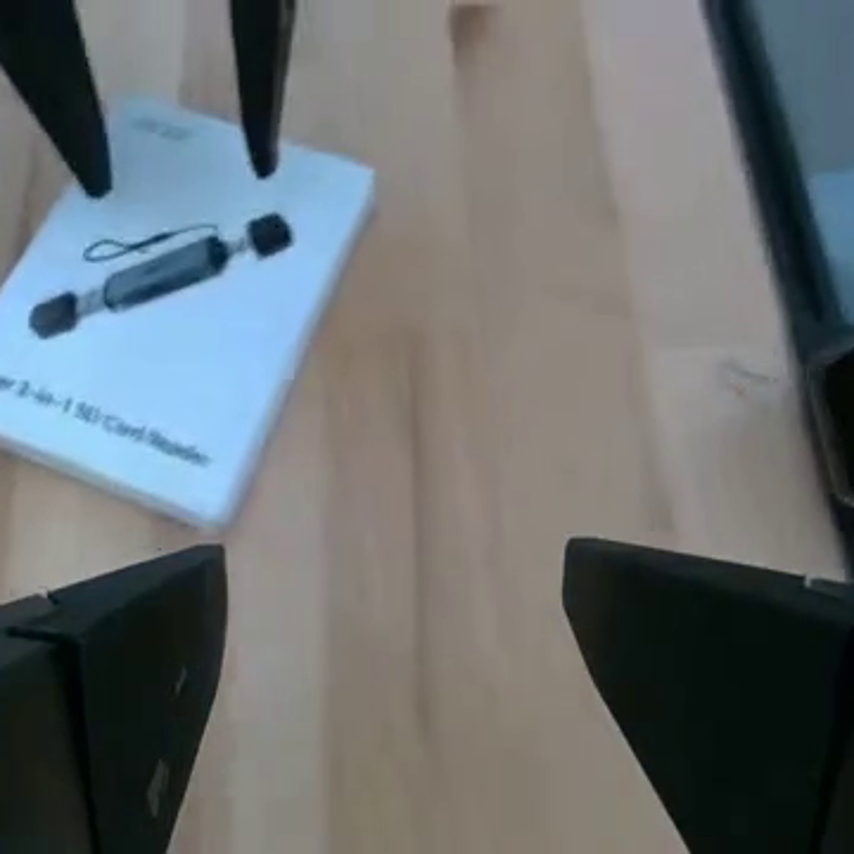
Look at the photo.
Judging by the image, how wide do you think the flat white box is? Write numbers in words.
Eight centimetres.
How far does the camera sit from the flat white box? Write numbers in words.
Twenty-one centimetres.
